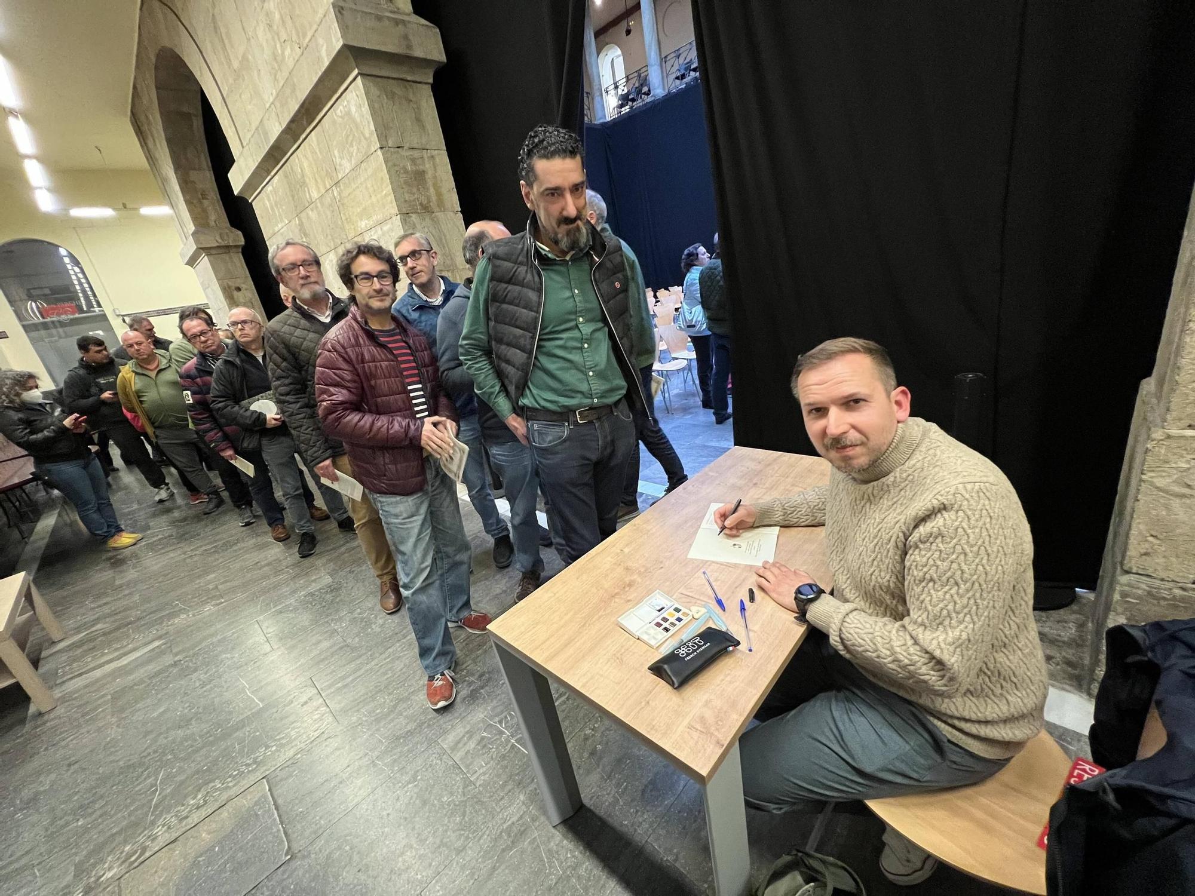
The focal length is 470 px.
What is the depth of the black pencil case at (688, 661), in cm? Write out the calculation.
Edge pixels: (661, 679), (728, 632)
Actual span ≈ 16.1 cm
Span in the image = √((728 - 661)² + (679 - 632)²) = 82 px
Depth = focal length · actual span / span in the image = 470 · 16.1 / 82 = 92.3 cm
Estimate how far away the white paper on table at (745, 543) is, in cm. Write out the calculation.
Edge pixels: (698, 529), (774, 558)
Actual span ≈ 21.8 cm
Span in the image = √((774 - 698)² + (558 - 529)²) = 81 px
Depth = focal length · actual span / span in the image = 470 · 21.8 / 81 = 126.5 cm
